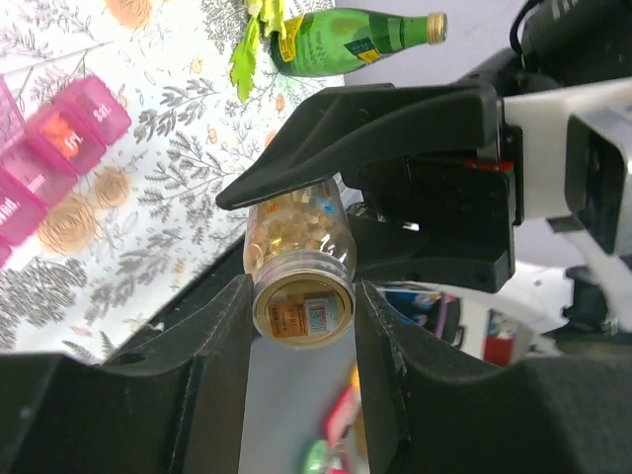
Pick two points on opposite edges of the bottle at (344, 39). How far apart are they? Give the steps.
Actual span ≈ 18.8 cm
Edges: (272, 52), (446, 22)
Span in the image = √((446 - 272)² + (52 - 22)²) = 177 px
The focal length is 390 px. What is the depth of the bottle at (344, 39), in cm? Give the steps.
Distance = focal length · actual span / span in the image = 390 · 18.8 / 177 = 41.4 cm
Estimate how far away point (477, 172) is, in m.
0.168
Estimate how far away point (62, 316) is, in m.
0.265
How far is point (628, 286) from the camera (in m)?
0.326
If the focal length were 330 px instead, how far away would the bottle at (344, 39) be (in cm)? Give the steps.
Distance = focal length · actual span / span in the image = 330 · 18.8 / 177 = 35.1 cm
